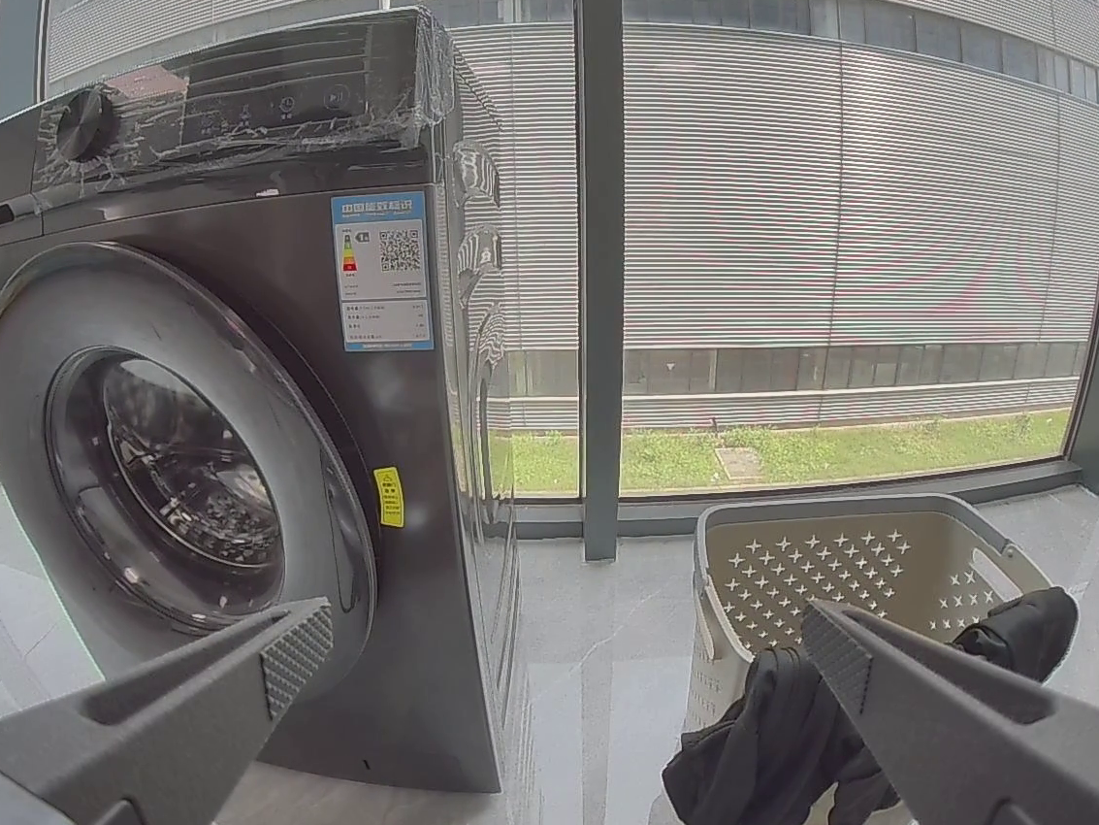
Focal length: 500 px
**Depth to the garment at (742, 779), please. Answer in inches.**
Roughly 12.4 in.

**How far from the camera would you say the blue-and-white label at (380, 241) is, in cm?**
Roughly 32.7 cm.

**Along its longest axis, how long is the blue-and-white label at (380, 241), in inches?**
Roughly 4.2 in.

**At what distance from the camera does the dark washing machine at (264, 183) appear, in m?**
Roughly 0.312 m.

